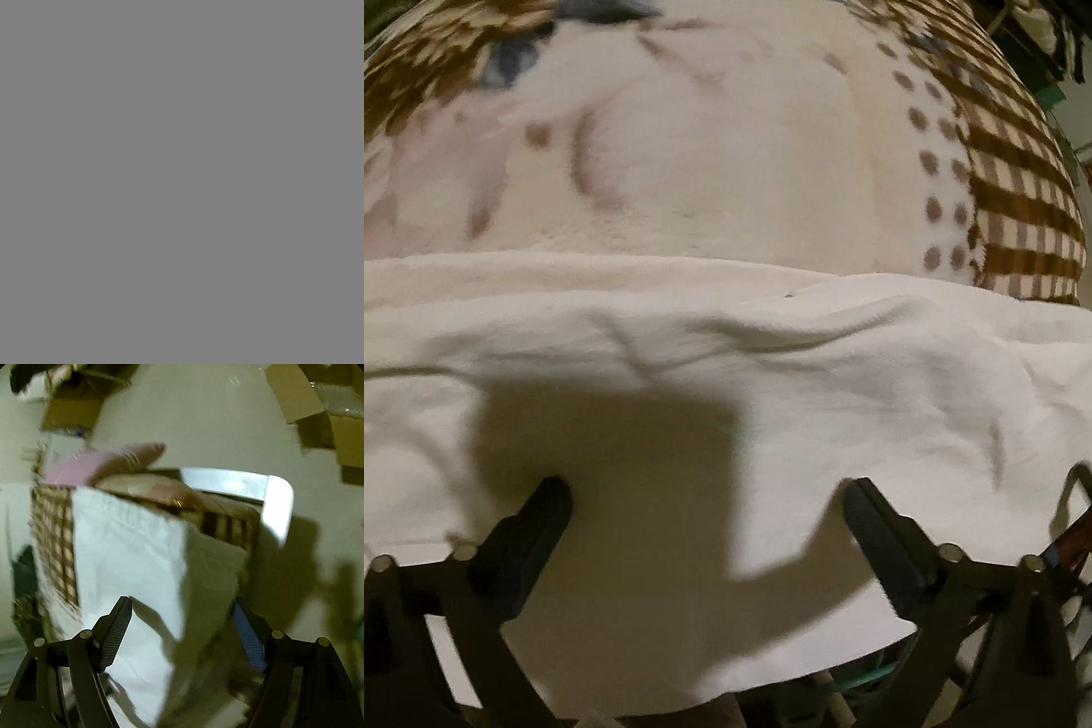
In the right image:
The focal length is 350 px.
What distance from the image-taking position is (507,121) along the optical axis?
0.075 meters

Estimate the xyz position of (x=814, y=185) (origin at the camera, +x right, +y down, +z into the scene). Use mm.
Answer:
(30, -62, 104)

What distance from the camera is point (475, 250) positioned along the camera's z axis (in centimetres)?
8.9

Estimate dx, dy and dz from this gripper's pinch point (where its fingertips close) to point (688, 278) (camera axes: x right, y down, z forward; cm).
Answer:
(-0.3, -6.9, -2.3)

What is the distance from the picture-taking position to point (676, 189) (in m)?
0.098

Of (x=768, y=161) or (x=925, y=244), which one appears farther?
(x=925, y=244)

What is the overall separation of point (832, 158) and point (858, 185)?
0.55 inches

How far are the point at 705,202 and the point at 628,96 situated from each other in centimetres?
4.6

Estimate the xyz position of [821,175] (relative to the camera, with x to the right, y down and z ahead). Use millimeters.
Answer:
(33, -66, 104)

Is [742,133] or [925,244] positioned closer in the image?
[742,133]

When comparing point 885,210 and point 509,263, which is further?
point 885,210

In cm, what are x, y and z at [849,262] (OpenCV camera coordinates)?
(4.4, -3.7, 11.5)

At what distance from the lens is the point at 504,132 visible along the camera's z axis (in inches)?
2.97

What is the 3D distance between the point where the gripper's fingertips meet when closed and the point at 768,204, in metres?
0.101

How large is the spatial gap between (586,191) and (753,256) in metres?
0.059

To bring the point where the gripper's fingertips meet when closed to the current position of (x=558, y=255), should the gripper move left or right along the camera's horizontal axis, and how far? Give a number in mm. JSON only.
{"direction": "left", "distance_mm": 43}

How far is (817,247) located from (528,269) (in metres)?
0.096

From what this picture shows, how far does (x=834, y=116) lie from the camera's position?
0.099 metres

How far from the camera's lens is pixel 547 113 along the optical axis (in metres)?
0.077

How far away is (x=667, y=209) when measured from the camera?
0.102 m

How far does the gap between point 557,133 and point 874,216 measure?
4.46 inches

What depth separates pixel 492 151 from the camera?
76 mm

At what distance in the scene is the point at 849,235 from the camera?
0.112 m
